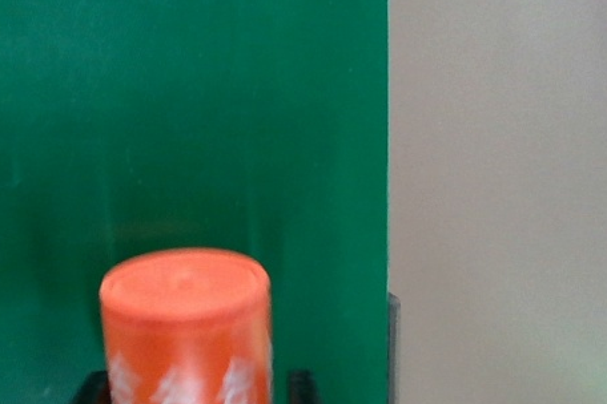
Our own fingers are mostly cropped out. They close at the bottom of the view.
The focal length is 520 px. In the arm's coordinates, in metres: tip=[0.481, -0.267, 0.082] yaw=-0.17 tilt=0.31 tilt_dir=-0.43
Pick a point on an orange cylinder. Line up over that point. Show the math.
Orange cylinder: pixel (187, 319)
Where the gripper would land: (202, 397)
Error right in the image ~ -0.011 m
Error up in the image ~ 0.043 m
Image right, in the arm's axes = (cos(yaw), sin(yaw)) = (cos(-0.17), sin(-0.17)) = (0.986, -0.169)
Image up, in the arm's axes = (-sin(yaw), cos(yaw)) = (0.169, 0.986)
Move = error right * image right + error up * image up = -0.011 * (0.986, -0.169) + 0.043 * (0.169, 0.986) = (-0.004, 0.044) m
Goal = tip + move = (0.481, -0.267) + (-0.004, 0.044) = (0.477, -0.223) m
Length of the move = sqrt((-0.004)**2 + 0.044**2) = 0.044 m
Lined up before the move (within 0.02 m)? 0.044 >= 0.02, so no
